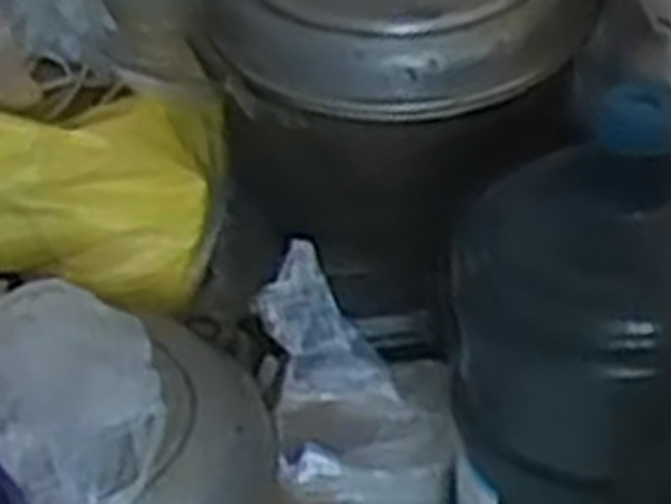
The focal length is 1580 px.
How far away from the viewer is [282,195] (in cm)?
153.7

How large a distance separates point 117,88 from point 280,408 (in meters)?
0.351

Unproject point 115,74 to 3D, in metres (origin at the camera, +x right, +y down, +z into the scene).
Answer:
(-0.214, -0.173, 1.527)

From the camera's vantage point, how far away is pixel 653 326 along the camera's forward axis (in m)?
1.139

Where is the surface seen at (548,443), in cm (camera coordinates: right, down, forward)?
(15.7, 14.1, 117.6)

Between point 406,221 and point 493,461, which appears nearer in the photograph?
point 493,461

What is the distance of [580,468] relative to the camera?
1182 millimetres

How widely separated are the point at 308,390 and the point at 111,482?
284 millimetres

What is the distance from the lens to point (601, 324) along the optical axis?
1101 millimetres

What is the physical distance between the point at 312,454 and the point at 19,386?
11.80 inches

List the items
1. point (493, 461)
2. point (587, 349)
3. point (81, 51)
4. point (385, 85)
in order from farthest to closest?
point (81, 51) → point (385, 85) → point (493, 461) → point (587, 349)

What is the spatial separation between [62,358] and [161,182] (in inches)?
11.13

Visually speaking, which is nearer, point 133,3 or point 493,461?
point 493,461

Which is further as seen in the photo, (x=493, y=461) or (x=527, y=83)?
(x=527, y=83)

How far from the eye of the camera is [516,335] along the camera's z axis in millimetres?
1120

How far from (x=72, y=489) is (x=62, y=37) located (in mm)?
475

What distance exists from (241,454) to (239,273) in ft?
0.904

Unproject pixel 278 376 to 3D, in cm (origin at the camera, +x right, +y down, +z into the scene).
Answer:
(-5.4, 11.7, 147.7)

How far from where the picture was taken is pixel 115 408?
50.59 inches

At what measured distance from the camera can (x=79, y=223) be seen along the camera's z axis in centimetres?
146.7

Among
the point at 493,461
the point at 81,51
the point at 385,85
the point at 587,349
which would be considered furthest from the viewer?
the point at 81,51

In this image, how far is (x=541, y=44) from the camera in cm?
138.6

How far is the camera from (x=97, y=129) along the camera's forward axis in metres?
1.463
